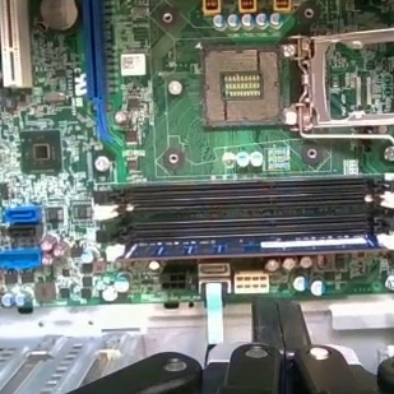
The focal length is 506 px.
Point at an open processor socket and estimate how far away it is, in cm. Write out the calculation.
Location: (248, 87)
Opposite edges: (241, 50), (241, 125)
Span in the image = 125 − 50 = 75 px
Physical span ≈ 4.0 cm
Distance = focal length × physical span / span in the image = 506 × 4.0 / 75 = 27.0 cm
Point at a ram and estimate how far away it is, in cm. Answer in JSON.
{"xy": [253, 248], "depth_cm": 25.7}
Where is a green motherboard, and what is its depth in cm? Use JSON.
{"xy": [151, 143], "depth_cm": 27.4}
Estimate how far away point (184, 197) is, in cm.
27.2
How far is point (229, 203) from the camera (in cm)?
27.3
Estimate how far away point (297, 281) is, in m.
0.273
